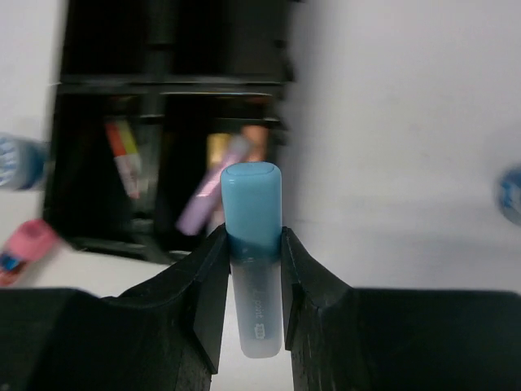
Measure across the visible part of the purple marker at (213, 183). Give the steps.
True size ~ 11.8 cm
Edges: (183, 233), (243, 137)
Apparent size = sqrt((243 - 183)**2 + (233 - 137)**2) = 113 px
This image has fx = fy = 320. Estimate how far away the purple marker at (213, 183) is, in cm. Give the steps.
Depth = focal length * true size / apparent size = 320 * 11.8 / 113 = 33.4 cm
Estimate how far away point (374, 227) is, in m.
0.326
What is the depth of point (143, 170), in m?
0.299
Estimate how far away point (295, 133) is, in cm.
34.8
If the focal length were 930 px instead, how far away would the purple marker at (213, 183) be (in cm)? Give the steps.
Depth = focal length * true size / apparent size = 930 * 11.8 / 113 = 97.1 cm
